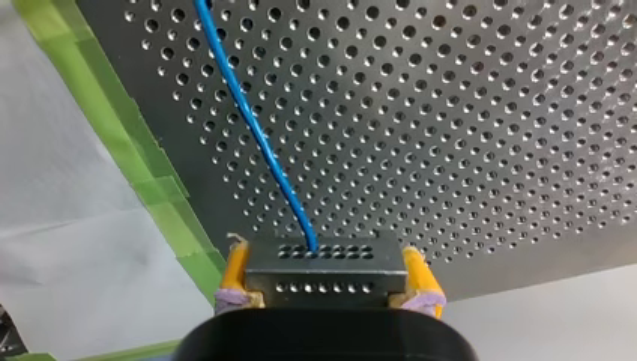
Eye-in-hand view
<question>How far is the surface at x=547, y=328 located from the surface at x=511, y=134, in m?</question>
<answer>Approximately 0.30 m.</answer>
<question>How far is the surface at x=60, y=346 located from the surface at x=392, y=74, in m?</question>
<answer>Approximately 0.51 m.</answer>
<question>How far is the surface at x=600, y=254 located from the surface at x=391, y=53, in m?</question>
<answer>Approximately 0.30 m.</answer>
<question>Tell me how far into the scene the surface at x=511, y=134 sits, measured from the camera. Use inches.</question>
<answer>Approximately 14 in.</answer>
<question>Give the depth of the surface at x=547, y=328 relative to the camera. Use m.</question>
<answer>Approximately 0.53 m.</answer>
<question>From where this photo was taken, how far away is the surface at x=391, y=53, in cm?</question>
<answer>Approximately 31 cm.</answer>
